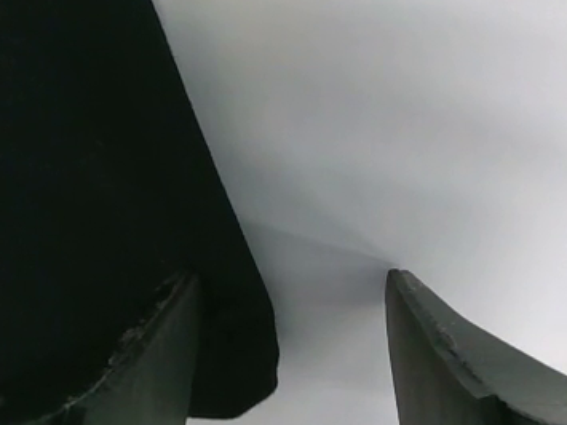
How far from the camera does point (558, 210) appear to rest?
0.432 feet

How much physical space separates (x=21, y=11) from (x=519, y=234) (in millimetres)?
116

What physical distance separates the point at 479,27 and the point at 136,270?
0.314 ft

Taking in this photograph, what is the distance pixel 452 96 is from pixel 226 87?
0.05 m

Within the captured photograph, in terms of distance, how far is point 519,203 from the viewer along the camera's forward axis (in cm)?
13.2

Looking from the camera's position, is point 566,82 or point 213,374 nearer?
point 566,82

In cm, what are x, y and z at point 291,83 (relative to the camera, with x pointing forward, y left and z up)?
(12.9, -0.2, 2.7)

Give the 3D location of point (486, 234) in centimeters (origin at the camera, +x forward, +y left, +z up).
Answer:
(13.7, -4.5, -0.5)

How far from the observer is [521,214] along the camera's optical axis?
0.13 metres

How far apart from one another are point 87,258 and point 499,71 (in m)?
0.10

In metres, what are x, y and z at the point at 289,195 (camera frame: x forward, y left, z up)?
(0.141, -0.001, 0.004)

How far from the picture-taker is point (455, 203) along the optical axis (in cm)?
13.5

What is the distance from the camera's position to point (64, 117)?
0.14 metres

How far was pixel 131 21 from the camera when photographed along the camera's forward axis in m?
0.13

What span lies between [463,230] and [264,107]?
2.03 inches

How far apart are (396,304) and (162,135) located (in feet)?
0.21

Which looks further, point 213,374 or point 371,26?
point 213,374

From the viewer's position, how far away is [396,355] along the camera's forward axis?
0.448 feet

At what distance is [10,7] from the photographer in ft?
0.42

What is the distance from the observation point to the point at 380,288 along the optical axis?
5.85 inches

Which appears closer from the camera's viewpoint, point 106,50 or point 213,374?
point 106,50
